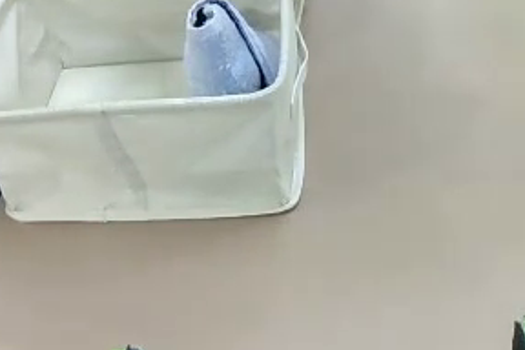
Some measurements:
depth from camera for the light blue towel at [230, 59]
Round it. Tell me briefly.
Depth: 49 cm.
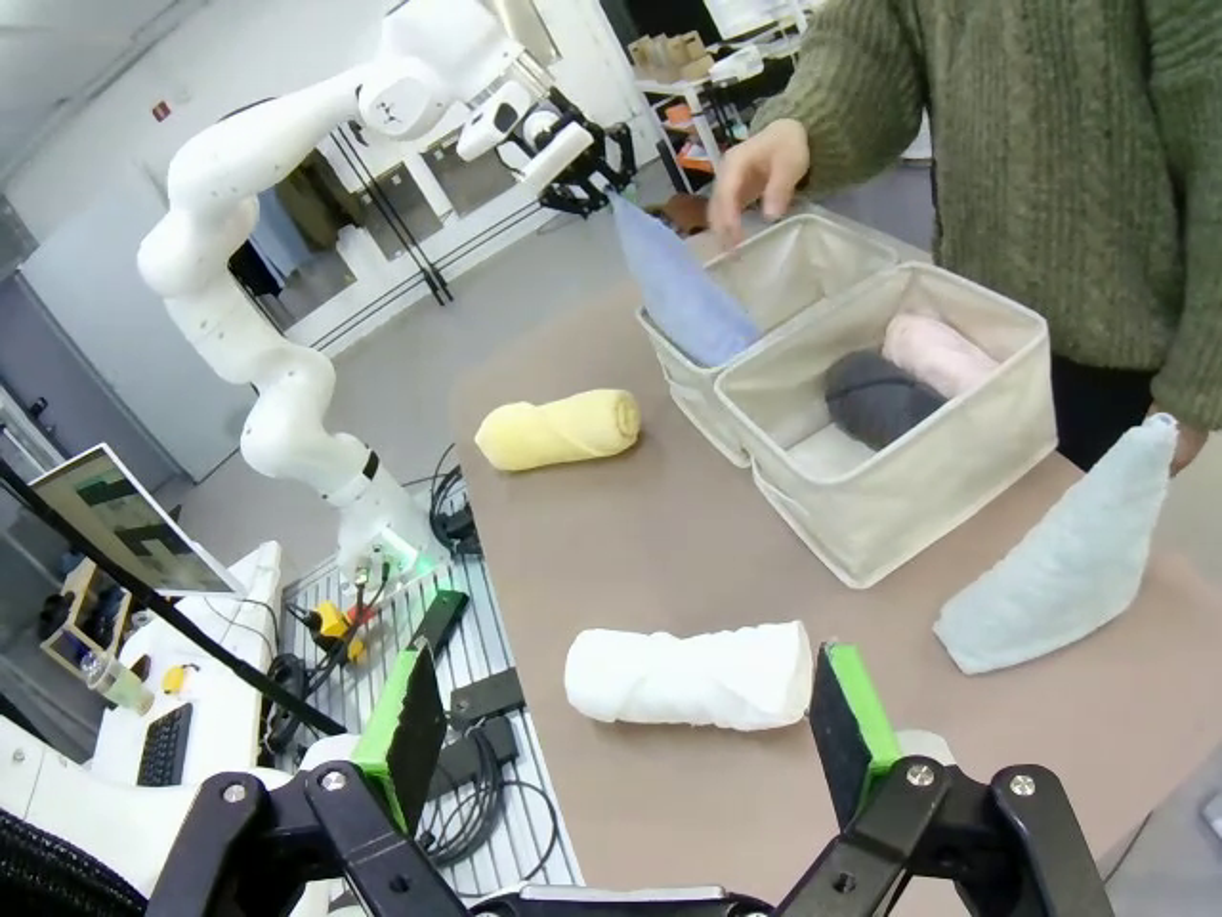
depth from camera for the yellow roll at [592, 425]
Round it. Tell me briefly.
Depth: 87 cm.
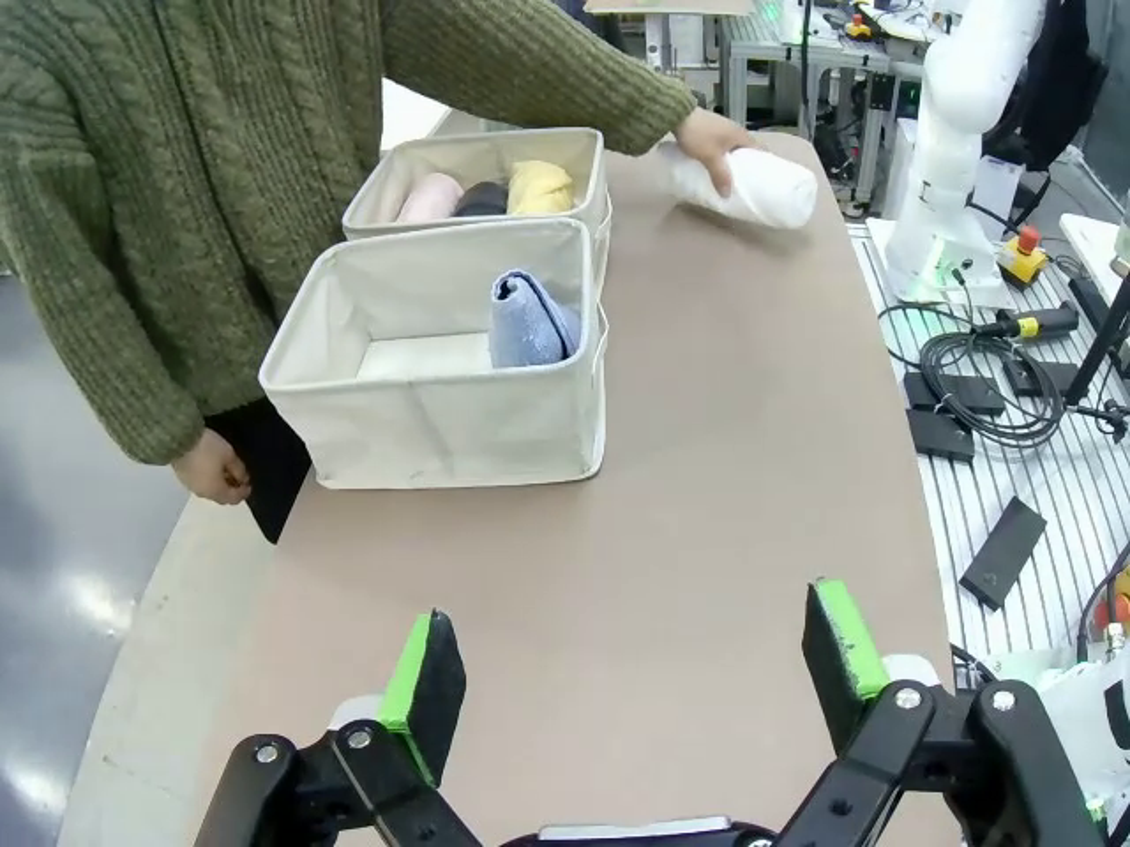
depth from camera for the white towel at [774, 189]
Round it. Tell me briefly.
Depth: 73 cm.
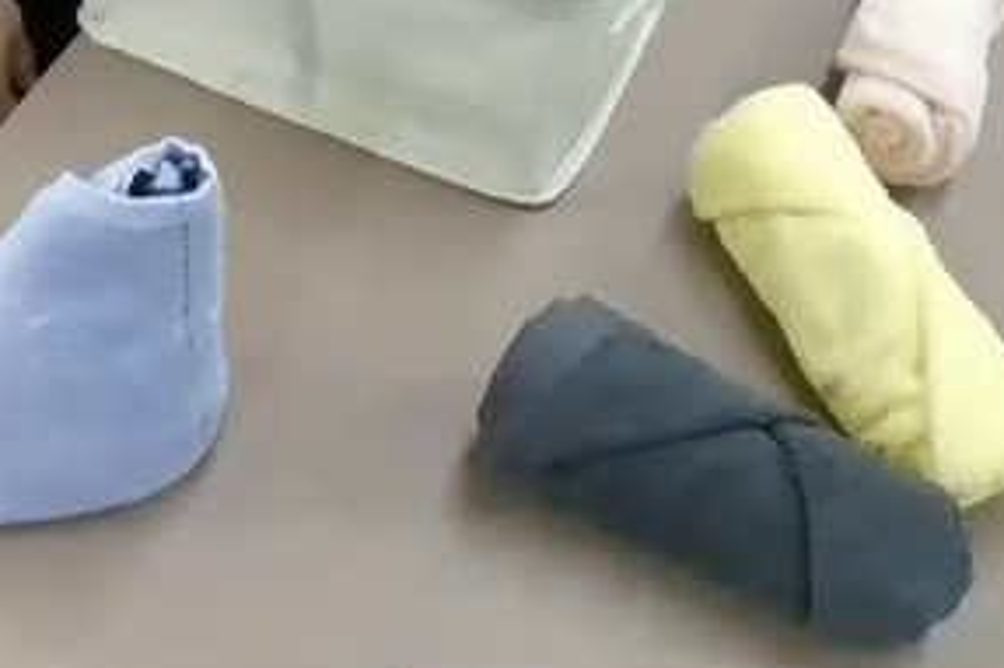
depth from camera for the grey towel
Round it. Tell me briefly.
Depth: 48 cm.
